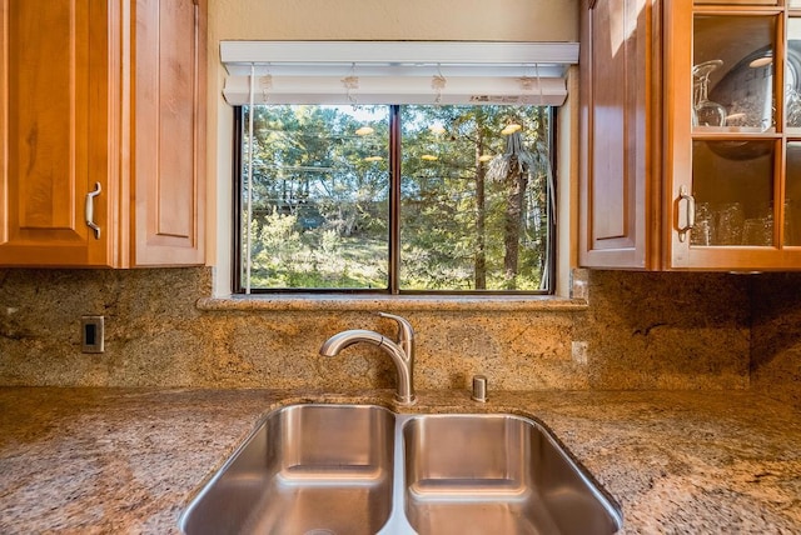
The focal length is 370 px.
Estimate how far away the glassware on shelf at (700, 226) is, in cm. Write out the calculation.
Endpoints: (705, 202), (700, 245)
Physical span ≈ 9.7 cm
Span in pixels = √((705 − 700)² + (245 − 202)²) = 43 px
Depth = focal length × physical span / span in pixels = 370 × 9.7 / 43 = 83.5 cm
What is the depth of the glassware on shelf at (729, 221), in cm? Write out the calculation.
Endpoints: (729, 202), (729, 245)
Physical span ≈ 9.6 cm
Span in pixels = 245 − 202 = 43 px
Depth = focal length × physical span / span in pixels = 370 × 9.6 / 43 = 82.6 cm
